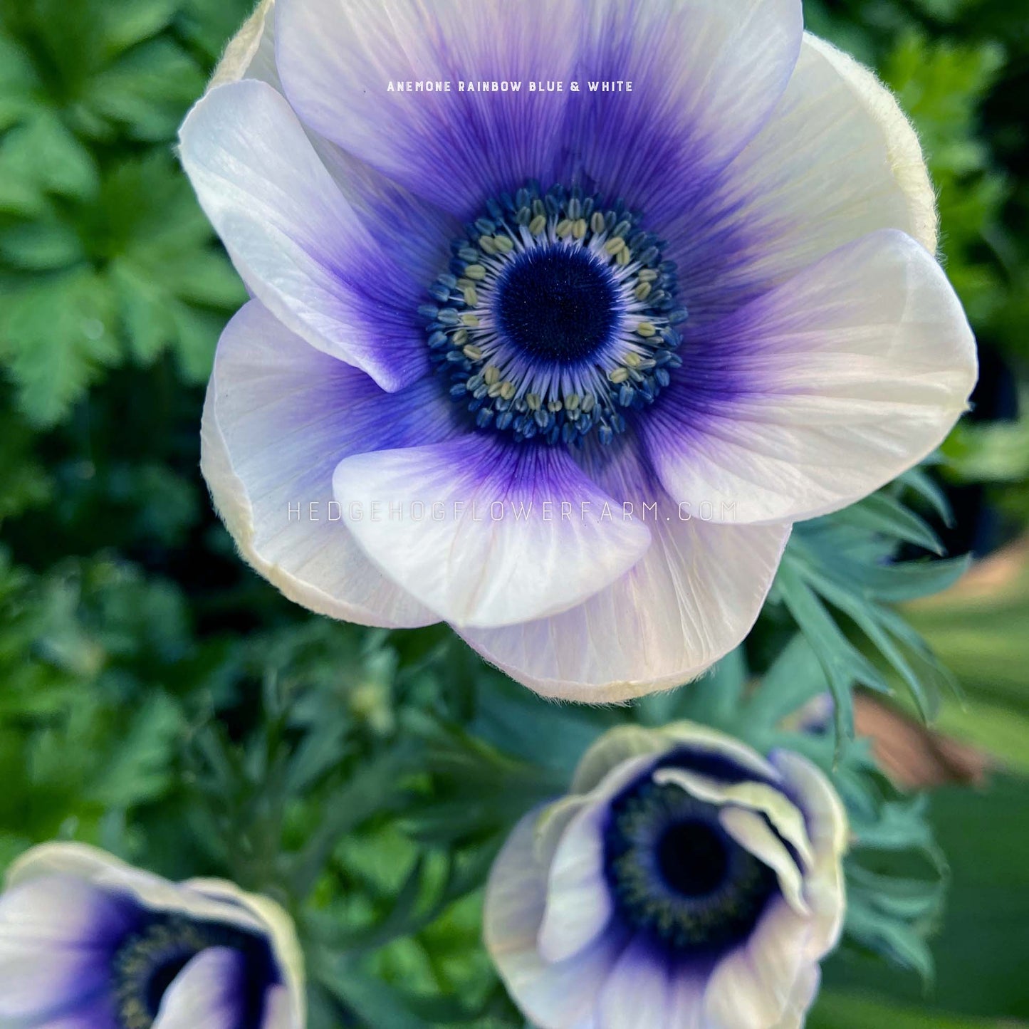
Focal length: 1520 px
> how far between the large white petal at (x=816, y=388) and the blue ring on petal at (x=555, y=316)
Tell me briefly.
roughly 34 mm
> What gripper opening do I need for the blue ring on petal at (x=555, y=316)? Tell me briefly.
About 27 mm.
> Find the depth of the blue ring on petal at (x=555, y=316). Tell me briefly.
It's roughly 162 mm from the lens.
